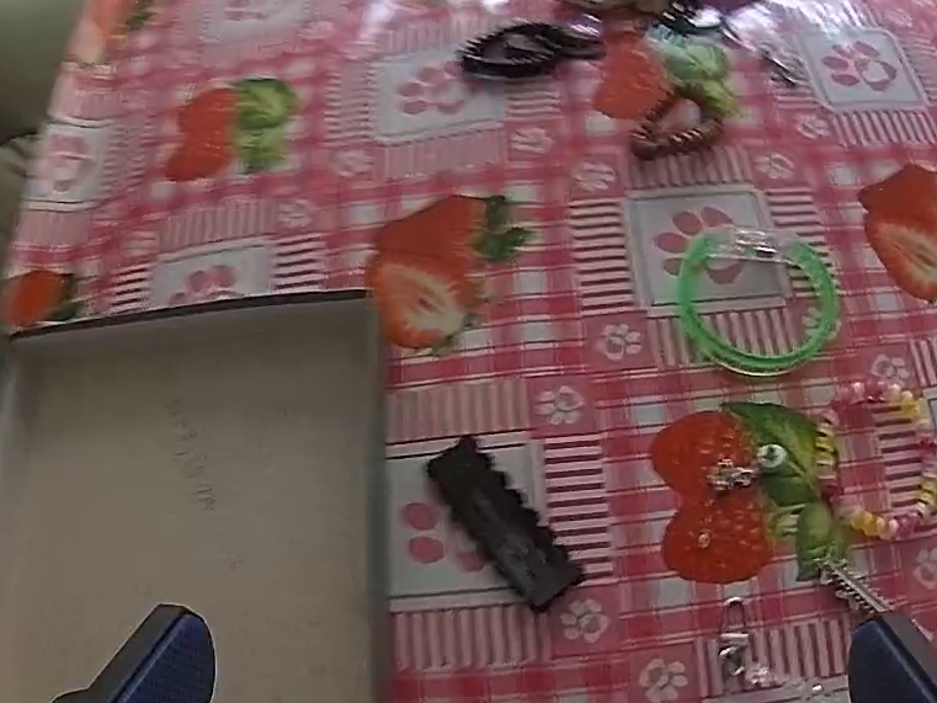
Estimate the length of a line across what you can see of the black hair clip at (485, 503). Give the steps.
Actual size: about 7.8 cm
Edges: (443, 450), (559, 594)
Size in the image = sqrt((559 - 443)^2 + (594 - 450)^2) = 185 px
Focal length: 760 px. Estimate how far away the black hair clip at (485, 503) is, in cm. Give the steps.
Depth = focal length * actual size / size in the image = 760 * 7.8 / 185 = 32.0 cm
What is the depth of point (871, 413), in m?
0.327
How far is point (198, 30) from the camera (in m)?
0.453
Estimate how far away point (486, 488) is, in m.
0.320
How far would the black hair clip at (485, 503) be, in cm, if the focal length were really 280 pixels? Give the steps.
Depth = focal length * actual size / size in the image = 280 * 7.8 / 185 = 11.8 cm
